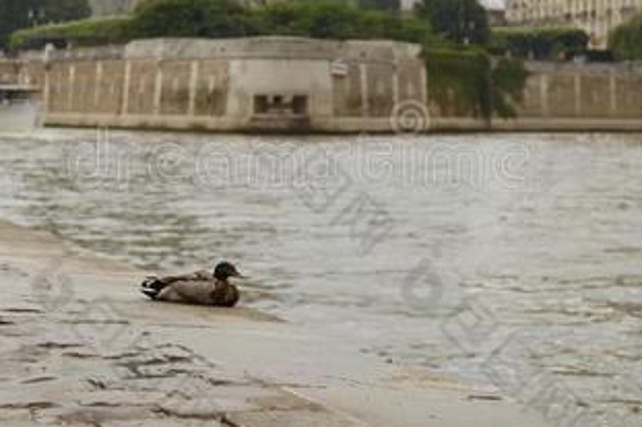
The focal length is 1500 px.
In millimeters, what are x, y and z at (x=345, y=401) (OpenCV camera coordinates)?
(112, 850, 6836)

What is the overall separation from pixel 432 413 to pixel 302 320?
5.41 metres

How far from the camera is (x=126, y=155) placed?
4839 centimetres

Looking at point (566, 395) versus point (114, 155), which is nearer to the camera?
point (566, 395)

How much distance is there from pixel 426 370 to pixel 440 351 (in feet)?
5.74

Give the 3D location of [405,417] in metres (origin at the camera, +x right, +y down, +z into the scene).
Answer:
(0.37, 0.89, 6.63)

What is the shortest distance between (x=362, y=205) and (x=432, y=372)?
61.2ft

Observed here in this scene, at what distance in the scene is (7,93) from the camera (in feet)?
236

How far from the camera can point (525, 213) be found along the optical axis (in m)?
26.3

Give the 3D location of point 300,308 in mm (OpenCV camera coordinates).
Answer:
(-179, 821, 13024)

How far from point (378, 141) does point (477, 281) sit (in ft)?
164

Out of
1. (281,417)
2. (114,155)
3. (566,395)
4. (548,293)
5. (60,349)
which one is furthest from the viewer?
(114,155)

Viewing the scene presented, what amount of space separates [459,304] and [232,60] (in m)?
61.4

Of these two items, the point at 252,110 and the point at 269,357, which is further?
the point at 252,110

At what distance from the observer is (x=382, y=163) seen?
1793 inches

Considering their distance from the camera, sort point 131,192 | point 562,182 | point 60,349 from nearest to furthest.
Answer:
point 60,349, point 131,192, point 562,182

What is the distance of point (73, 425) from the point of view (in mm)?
5493

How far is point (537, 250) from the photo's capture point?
19.5 meters

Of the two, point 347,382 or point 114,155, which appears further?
point 114,155

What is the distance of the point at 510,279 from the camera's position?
1618 centimetres

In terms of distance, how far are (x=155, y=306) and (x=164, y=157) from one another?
1464 inches

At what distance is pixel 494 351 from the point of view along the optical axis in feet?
35.7

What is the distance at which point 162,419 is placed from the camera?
18.6 feet
